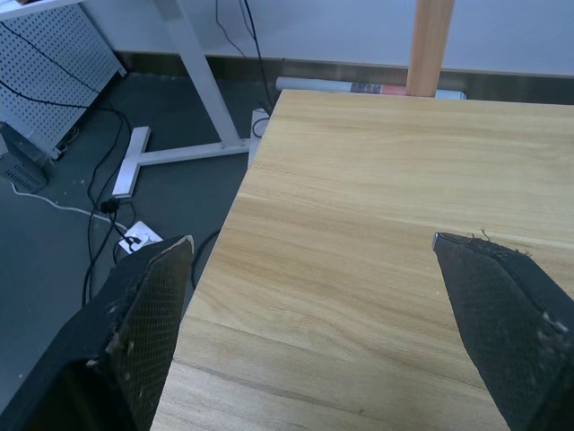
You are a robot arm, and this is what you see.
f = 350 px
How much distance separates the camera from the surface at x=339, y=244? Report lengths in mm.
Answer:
Estimated at 200 millimetres.
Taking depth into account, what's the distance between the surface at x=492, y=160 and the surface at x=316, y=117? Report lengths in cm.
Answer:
Looks like 12.0 centimetres.
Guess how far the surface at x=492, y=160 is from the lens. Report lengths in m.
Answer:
Approximately 0.207 metres.
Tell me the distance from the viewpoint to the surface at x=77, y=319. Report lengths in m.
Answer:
Around 0.062 metres.
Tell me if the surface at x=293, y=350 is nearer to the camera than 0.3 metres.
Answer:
Yes
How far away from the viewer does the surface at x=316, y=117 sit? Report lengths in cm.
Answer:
About 25.8 centimetres from the camera.
